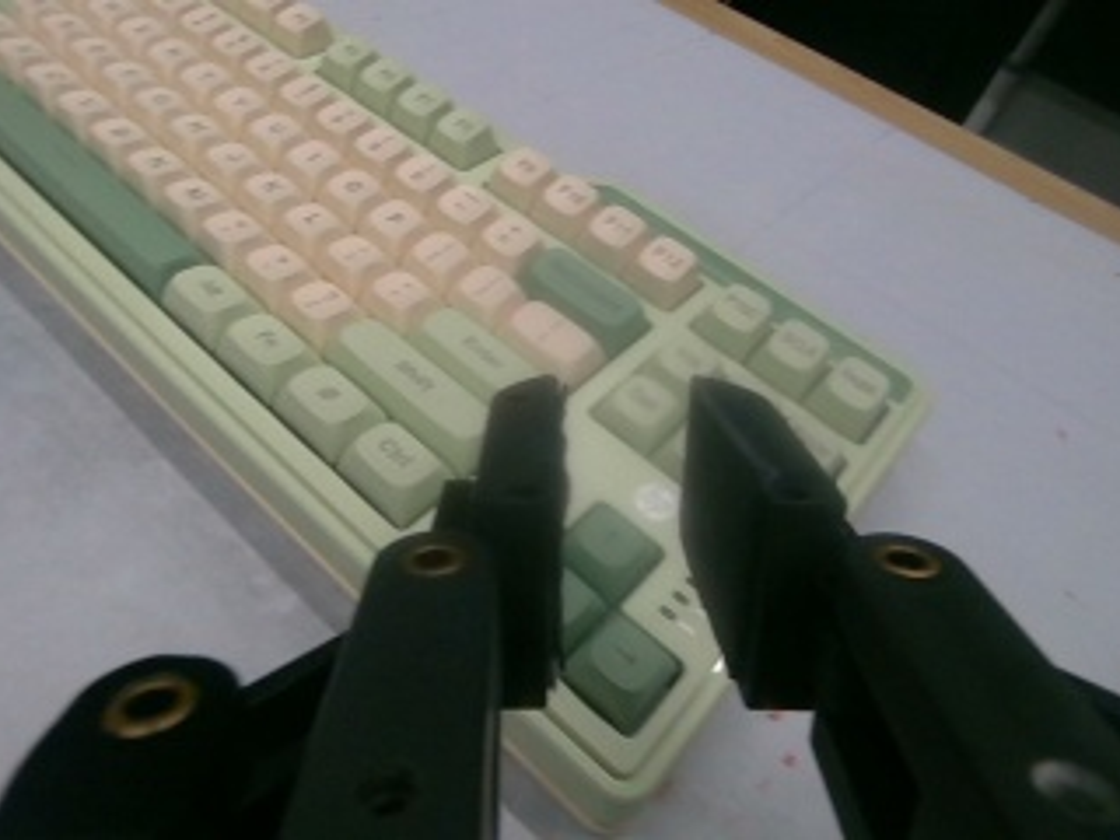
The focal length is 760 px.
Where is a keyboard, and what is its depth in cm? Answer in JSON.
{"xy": [334, 257], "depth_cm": 20.9}
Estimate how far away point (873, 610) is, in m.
0.065
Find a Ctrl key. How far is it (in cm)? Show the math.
Position in the image: (390, 467)
Edge pixels: (369, 498), (421, 446)
Size in the image = √((421 - 369)² + (498 - 446)²) = 74 px
True size ≈ 1.6 cm
Distance from the camera = focal length · true size / size in the image = 760 · 1.6 / 74 = 16.4 cm
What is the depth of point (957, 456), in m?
0.253
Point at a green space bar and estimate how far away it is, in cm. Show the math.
Position in the image: (61, 166)
Edge pixels: (46, 198), (89, 153)
Size in the image = √((89 - 46)² + (198 - 153)²) = 62 px
True size ≈ 1.8 cm
Distance from the camera = focal length · true size / size in the image = 760 · 1.8 / 62 = 22.1 cm
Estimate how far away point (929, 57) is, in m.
1.492
